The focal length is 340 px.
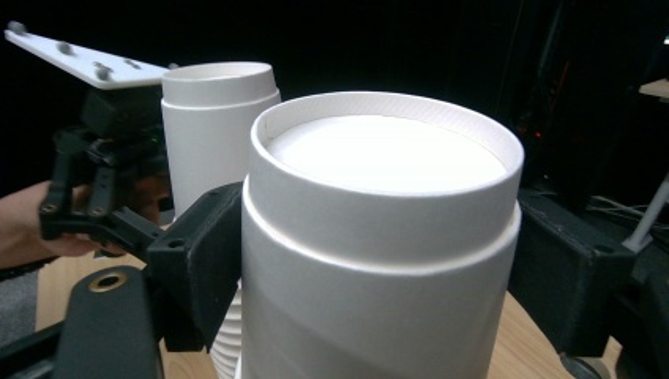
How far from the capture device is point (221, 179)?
0.185m

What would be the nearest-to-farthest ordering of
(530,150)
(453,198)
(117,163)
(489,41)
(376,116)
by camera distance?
(453,198)
(376,116)
(117,163)
(489,41)
(530,150)

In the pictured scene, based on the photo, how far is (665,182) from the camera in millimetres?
1396

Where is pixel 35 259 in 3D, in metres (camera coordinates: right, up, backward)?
(-0.252, -0.060, -0.288)

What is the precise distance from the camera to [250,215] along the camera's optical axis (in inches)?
2.76

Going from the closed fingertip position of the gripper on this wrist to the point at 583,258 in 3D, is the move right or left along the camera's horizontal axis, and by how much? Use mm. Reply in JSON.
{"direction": "right", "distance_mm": 40}

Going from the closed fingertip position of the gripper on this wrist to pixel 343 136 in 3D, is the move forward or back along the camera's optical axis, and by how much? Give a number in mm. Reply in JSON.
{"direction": "back", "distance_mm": 24}

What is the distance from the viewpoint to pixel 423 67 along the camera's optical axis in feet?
5.113

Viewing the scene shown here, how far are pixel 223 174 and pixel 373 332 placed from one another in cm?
14.2

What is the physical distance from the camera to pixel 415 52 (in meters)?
1.548

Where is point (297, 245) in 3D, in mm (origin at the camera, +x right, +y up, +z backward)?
(-7, -10, -63)

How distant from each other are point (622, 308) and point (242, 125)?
0.164 metres

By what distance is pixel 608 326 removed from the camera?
0.227 ft

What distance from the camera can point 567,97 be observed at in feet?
5.569

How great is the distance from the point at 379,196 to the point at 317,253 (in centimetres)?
1.6

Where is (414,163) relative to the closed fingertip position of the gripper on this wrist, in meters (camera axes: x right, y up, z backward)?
(0.009, 0.012, 0.035)

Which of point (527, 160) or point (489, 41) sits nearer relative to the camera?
point (489, 41)

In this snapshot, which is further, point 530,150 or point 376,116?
point 530,150

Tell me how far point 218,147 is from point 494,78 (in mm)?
1411

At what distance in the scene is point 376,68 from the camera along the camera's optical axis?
58.64 inches

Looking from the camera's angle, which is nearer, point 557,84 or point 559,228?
point 559,228

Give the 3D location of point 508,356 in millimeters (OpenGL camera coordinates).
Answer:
(208, -199, -405)

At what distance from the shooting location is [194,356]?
0.395 metres

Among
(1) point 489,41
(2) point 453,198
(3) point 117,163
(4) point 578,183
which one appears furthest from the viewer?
(4) point 578,183

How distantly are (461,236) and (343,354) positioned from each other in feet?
0.104

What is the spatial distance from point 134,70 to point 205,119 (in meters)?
0.091

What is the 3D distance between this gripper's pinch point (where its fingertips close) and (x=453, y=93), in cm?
155.4
